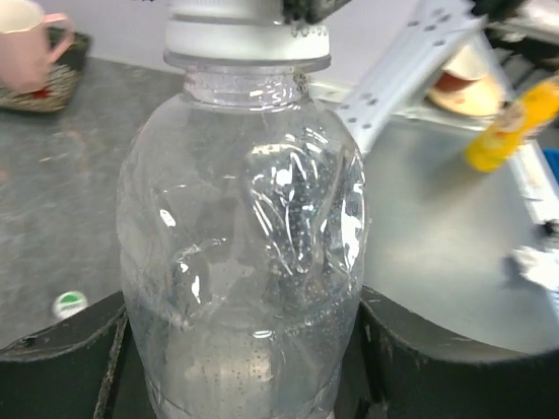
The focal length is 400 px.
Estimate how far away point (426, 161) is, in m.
0.73
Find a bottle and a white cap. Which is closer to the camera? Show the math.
Bottle: pixel (521, 120), depth ≈ 63.1 cm
White cap: pixel (226, 9), depth ≈ 6.2 cm
Comparison: 6.2 < 63.1
Closer to the camera: white cap
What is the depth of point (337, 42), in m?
0.71
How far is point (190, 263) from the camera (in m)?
0.07
